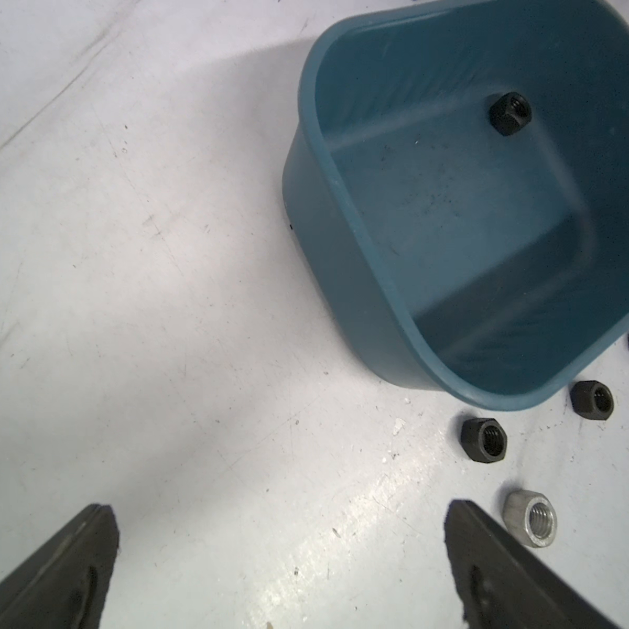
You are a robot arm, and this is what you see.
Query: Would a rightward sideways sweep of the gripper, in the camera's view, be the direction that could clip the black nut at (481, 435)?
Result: yes
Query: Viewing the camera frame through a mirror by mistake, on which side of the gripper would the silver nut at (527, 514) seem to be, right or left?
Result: left
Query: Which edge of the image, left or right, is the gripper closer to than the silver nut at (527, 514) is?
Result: left
